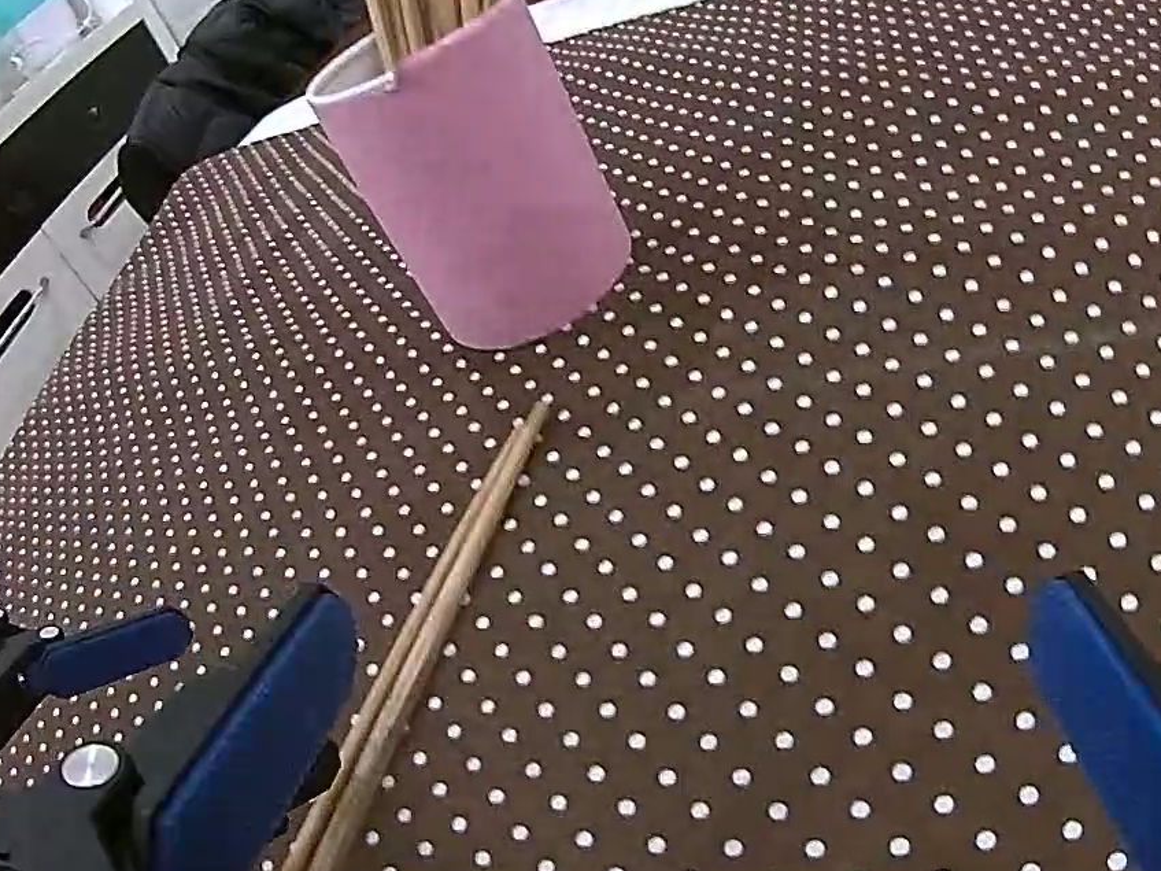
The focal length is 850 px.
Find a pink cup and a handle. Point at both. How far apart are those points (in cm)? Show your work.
Pink cup: at (465, 147), depth ≈ 25.1 cm
Handle: at (22, 309), depth ≈ 97.6 cm
Offset in the image plane ≈ 93.6 cm
Depth offset = 97.6 − 25.1 = 72.5 cm
Straight-line distance = √(offset in the image plane² + depth offset²) = √(93.6² + 72.5²) = 118.4 cm
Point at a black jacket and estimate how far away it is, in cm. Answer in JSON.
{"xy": [251, 54], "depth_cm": 76.6}
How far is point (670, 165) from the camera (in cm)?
35.6
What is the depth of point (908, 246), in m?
0.268
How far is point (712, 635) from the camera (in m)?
0.194
